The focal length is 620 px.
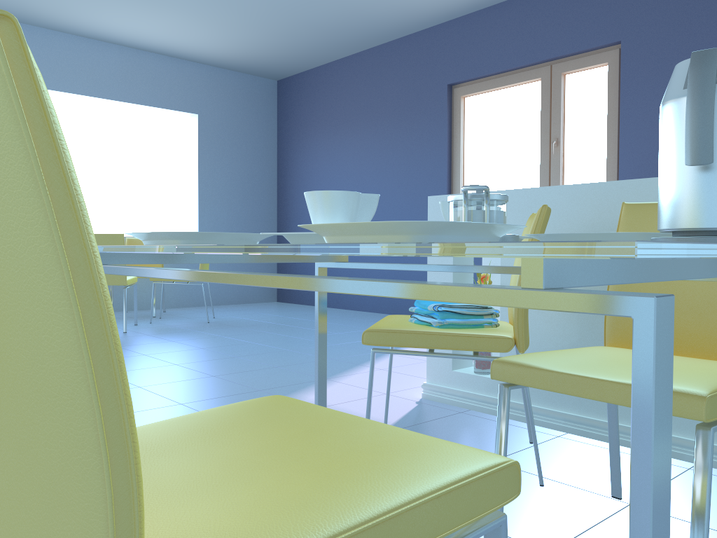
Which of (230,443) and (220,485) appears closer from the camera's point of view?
(220,485)

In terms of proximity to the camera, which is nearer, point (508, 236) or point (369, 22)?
point (508, 236)

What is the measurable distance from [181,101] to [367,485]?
247 inches

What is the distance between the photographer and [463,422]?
2.13 meters

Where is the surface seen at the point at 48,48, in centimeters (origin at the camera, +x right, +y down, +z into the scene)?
(-270, -192, 541)

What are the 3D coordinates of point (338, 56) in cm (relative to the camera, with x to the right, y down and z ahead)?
(-20, -209, 612)

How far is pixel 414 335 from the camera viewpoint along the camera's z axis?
1.59m

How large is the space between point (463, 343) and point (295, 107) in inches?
221

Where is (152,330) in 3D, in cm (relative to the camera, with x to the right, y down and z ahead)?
(-150, 45, 452)

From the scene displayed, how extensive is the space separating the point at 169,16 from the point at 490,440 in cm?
455

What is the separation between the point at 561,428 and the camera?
6.62 feet

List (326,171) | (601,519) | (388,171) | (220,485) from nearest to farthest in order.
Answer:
1. (220,485)
2. (601,519)
3. (388,171)
4. (326,171)

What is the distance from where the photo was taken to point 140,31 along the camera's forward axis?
544 cm

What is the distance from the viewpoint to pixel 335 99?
20.5ft

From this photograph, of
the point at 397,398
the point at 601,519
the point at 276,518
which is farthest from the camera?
the point at 397,398

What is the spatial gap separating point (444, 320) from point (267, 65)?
5411 millimetres

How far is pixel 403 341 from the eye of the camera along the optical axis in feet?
5.23

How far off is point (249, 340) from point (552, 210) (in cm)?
250

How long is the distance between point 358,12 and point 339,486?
4986 millimetres

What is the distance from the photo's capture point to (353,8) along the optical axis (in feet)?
16.1

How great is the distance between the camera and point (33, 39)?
5.32m

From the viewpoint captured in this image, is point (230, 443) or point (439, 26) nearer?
point (230, 443)

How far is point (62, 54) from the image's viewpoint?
216 inches
